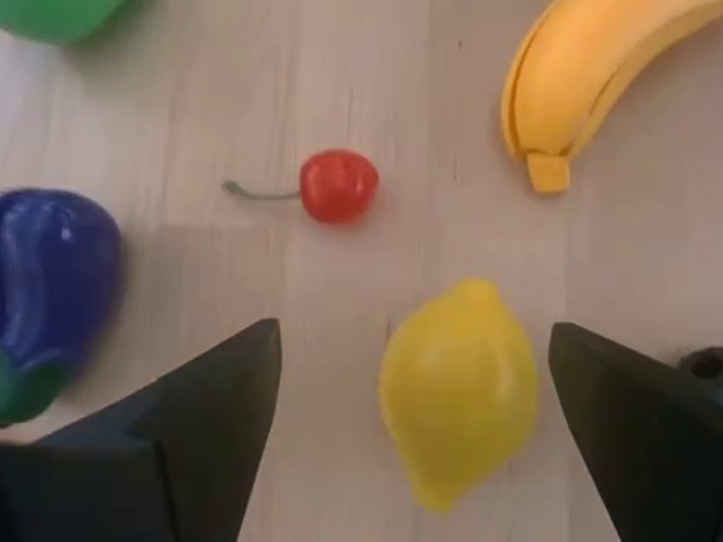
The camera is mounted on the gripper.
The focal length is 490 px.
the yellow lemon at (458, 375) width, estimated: 44 millimetres
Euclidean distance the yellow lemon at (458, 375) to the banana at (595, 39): 103 millimetres
